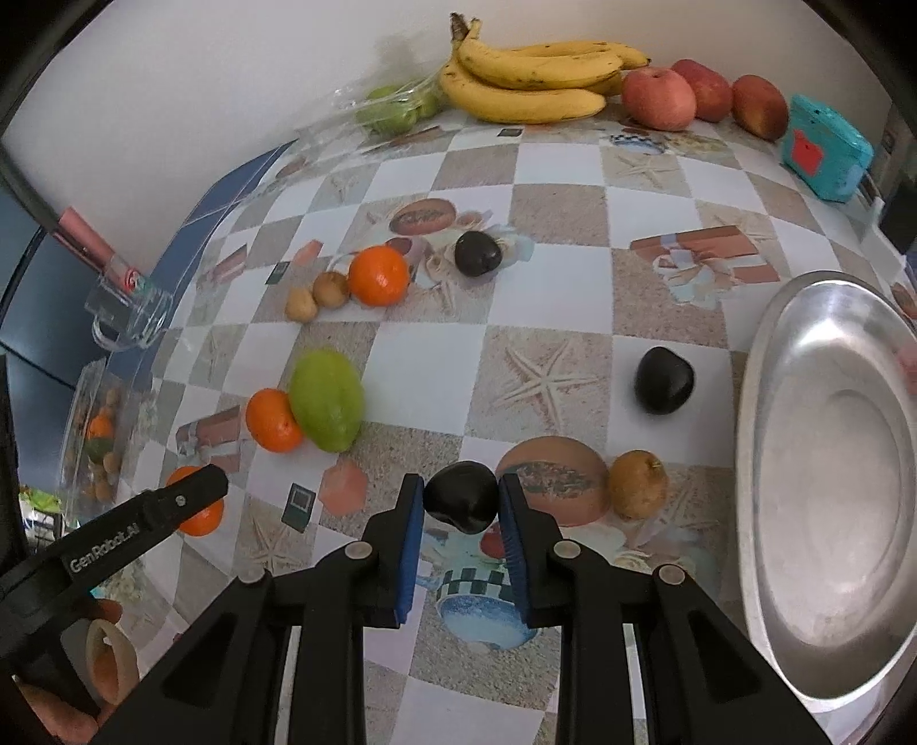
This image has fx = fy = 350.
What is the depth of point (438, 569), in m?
0.14
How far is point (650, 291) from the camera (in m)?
0.17
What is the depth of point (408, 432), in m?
0.18
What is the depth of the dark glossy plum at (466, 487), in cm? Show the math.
Real span ~ 2.4 cm
Opposite edges: (448, 524), (480, 463)
Span in the image = sqrt((480 - 448)**2 + (524 - 463)**2) = 69 px
Depth = focal length * real span / span in the image = 350 * 2.4 / 69 = 12.2 cm
